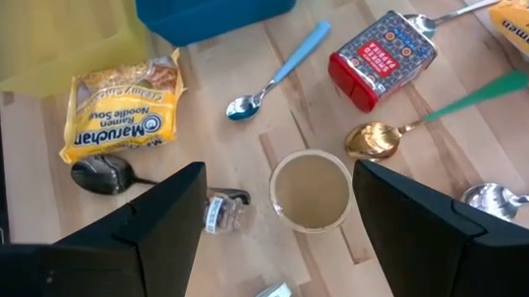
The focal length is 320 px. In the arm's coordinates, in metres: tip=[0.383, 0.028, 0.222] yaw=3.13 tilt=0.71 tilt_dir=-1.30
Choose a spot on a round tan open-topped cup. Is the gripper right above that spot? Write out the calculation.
Round tan open-topped cup: at (310, 190)
Where the gripper would land: (313, 203)
Offset right in the image ≈ -0.002 m
Offset up in the image ≈ 0.009 m
Image right, in the arm's axes = (cos(yaw), sin(yaw)) = (cos(3.13), sin(3.13)) = (-1.000, 0.012)
Image up, in the arm's axes = (-sin(yaw), cos(yaw)) = (-0.012, -1.000)
Move = offset right * image right + offset up * image up = -0.002 * (-1.000, 0.012) + 0.009 * (-0.012, -1.000) = (0.002, -0.009) m
Goal = tip + move = (0.383, 0.028) + (0.002, -0.009) = (0.385, 0.019) m
Distance to move = sqrt(0.002^2 + (-0.009)^2) = 0.009 m
Lined up (within 0.02 m)? 0.009 < 0.02, so yes
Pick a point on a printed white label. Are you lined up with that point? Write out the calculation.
Printed white label: at (213, 214)
Where the gripper would land: (313, 203)
Offset right in the image ≈ -0.097 m
Offset up in the image ≈ -0.004 m
Image right, in the arm's axes = (cos(yaw), sin(yaw)) = (cos(3.13), sin(3.13)) = (-1.000, 0.012)
Image up, in the arm's axes = (-sin(yaw), cos(yaw)) = (-0.012, -1.000)
Move = offset right * image right + offset up * image up = -0.097 * (-1.000, 0.012) + (-0.004) * (-0.012, -1.000) = (0.097, 0.003) m
Goal = tip + move = (0.383, 0.028) + (0.097, 0.003) = (0.480, 0.031) m
Distance to move = sqrt(0.097^2 + 0.003^2) = 0.097 m
Lined up (within 0.02 m)? 0.097 >= 0.02, so no
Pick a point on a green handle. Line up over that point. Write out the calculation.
Green handle: at (436, 115)
Where the gripper would land: (313, 203)
Offset right in the image ≈ 0.122 m
Offset up in the image ≈ 0.093 m
Image right, in the arm's axes = (cos(yaw), sin(yaw)) = (cos(3.13), sin(3.13)) = (-1.000, 0.012)
Image up, in the arm's axes = (-sin(yaw), cos(yaw)) = (-0.012, -1.000)
Move = offset right * image right + offset up * image up = 0.122 * (-1.000, 0.012) + 0.093 * (-0.012, -1.000) = (-0.123, -0.092) m
Goal = tip + move = (0.383, 0.028) + (-0.123, -0.092) = (0.260, -0.064) m
Distance to move = sqrt((-0.123)^2 + (-0.092)^2) = 0.154 m
Lined up before the move (within 0.02 m)? 0.154 >= 0.02, so no
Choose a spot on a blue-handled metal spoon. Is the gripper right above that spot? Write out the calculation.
Blue-handled metal spoon: at (301, 52)
Where the gripper would land: (313, 203)
Offset right in the image ≈ -0.011 m
Offset up in the image ≈ 0.173 m
Image right, in the arm's axes = (cos(yaw), sin(yaw)) = (cos(3.13), sin(3.13)) = (-1.000, 0.012)
Image up, in the arm's axes = (-sin(yaw), cos(yaw)) = (-0.012, -1.000)
Move = offset right * image right + offset up * image up = -0.011 * (-1.000, 0.012) + 0.173 * (-0.012, -1.000) = (0.009, -0.173) m
Goal = tip + move = (0.383, 0.028) + (0.009, -0.173) = (0.392, -0.145) m
Distance to move = sqrt(0.009^2 + (-0.173)^2) = 0.173 m
Lined up (within 0.02 m)? 0.173 >= 0.02, so no
